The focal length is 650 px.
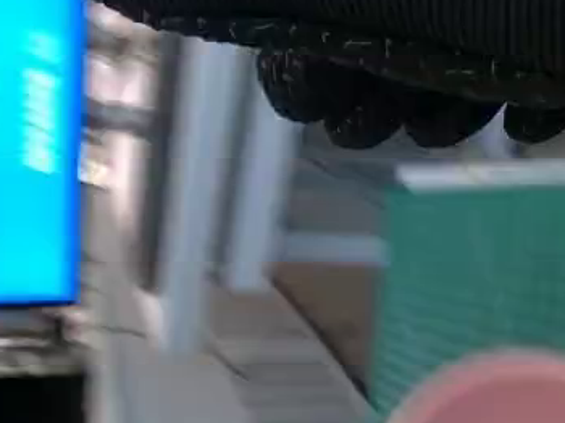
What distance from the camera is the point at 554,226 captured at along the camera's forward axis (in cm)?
28.6

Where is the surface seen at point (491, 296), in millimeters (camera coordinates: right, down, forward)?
(107, 43, 323)

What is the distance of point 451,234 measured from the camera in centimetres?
36.1

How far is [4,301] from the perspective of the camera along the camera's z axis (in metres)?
0.642

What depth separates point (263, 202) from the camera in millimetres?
815

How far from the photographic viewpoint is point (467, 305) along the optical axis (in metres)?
0.340

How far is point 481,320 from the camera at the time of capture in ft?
1.080

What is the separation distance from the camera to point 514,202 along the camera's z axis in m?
0.314

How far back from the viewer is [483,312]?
0.328 metres

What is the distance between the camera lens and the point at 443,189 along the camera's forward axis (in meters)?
0.370

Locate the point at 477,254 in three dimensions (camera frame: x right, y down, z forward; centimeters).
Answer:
(10.4, 2.3, 33.7)
